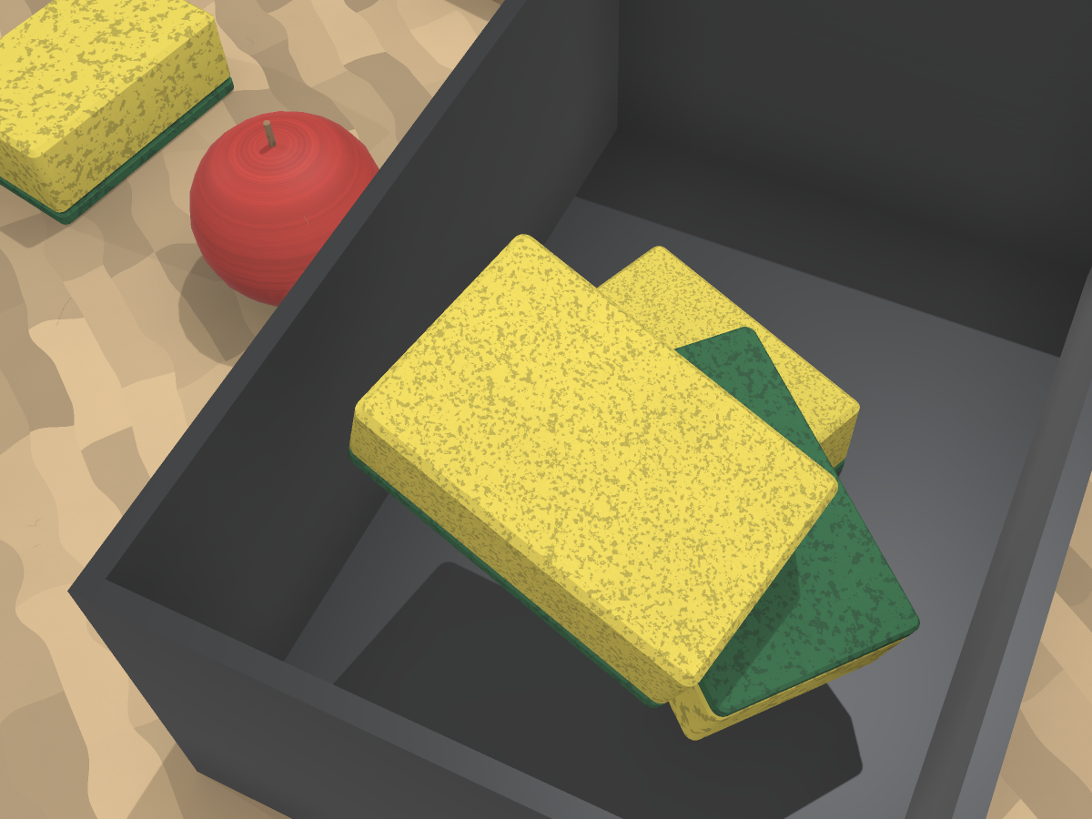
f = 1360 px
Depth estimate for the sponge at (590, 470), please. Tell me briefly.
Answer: Estimated at 328 mm.
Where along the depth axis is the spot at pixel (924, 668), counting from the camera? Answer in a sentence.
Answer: It's roughly 415 mm from the lens.
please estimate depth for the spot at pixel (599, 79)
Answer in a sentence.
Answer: The spot at pixel (599, 79) sits about 506 mm away.
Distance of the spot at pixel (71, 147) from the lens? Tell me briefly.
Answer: 512 mm.
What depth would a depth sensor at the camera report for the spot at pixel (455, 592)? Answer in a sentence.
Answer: It's 434 mm away.
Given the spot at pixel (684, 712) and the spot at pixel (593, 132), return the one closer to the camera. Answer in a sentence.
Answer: Pretty sure it's the spot at pixel (684, 712).
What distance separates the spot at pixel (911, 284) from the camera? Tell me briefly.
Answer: Estimated at 498 mm.
